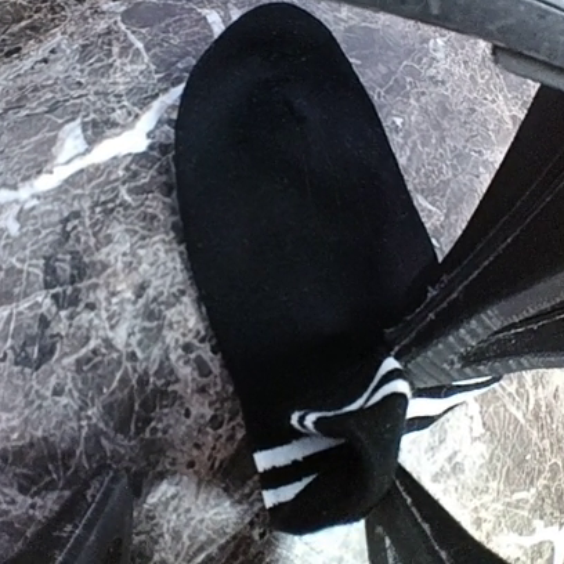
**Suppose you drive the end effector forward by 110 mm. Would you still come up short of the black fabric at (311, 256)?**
Nope

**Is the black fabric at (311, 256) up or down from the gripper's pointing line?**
Up

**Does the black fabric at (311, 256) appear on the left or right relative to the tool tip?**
Right

